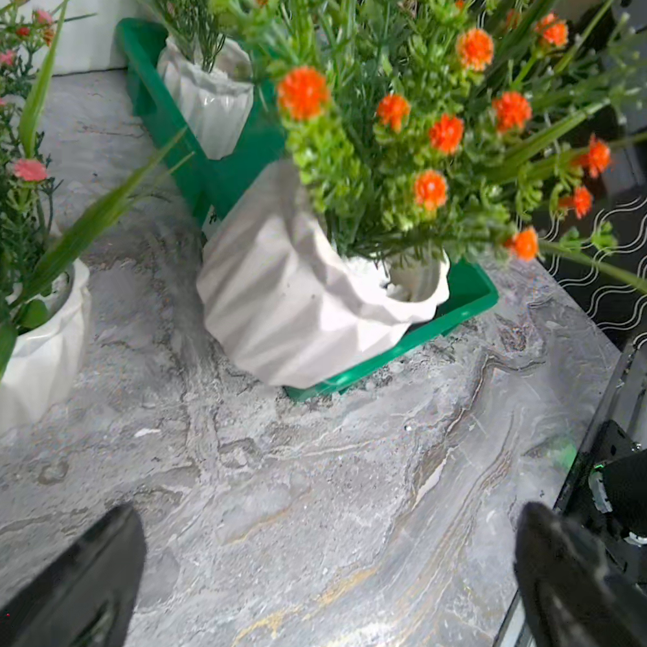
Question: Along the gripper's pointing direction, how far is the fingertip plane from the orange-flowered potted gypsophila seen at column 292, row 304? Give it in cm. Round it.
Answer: Approx. 9cm.

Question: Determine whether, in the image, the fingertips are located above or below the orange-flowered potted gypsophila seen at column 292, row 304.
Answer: Below.

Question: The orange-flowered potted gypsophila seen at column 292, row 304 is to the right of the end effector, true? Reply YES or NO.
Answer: NO

